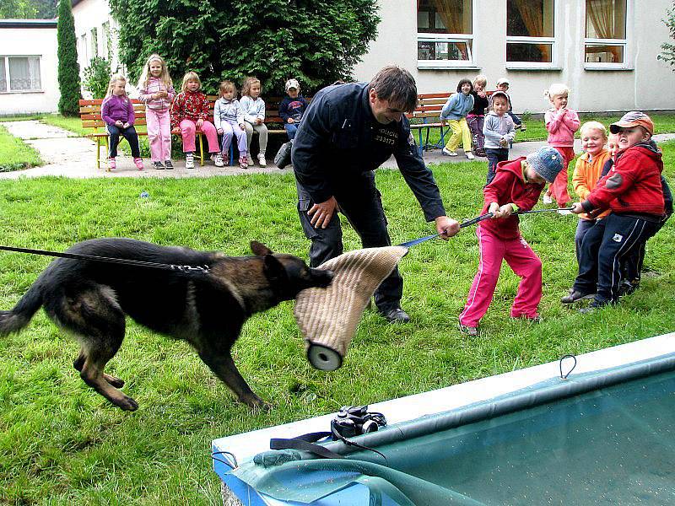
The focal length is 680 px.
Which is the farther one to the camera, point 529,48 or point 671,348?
point 529,48

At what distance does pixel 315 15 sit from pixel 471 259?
6.55 metres

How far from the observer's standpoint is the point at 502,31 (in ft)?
63.2

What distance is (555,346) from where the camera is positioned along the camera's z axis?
193 inches

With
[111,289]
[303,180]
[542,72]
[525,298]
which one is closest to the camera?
[111,289]

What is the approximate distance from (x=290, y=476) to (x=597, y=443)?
1.47m

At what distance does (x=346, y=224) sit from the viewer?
802 centimetres

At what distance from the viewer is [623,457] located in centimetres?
302

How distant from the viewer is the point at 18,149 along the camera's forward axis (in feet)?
41.7

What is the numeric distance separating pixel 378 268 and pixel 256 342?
59.9 inches

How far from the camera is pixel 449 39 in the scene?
18.9 m

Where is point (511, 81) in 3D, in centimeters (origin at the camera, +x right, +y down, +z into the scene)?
(503, -496, 1964)

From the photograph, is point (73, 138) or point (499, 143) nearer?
point (499, 143)

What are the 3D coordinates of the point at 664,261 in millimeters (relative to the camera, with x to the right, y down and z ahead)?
(3439, 93, 7152)

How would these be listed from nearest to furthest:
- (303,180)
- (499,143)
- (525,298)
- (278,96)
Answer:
(303,180), (525,298), (499,143), (278,96)

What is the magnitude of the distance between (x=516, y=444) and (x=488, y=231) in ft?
8.23

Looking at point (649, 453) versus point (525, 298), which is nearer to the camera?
point (649, 453)

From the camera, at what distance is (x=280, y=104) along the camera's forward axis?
38.6 feet

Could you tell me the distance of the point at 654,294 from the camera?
6035 millimetres

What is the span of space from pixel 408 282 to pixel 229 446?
376cm

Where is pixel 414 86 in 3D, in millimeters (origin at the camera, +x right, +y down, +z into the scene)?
(471, -1017, 4148)

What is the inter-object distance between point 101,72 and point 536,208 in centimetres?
1505

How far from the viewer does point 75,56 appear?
2620 centimetres
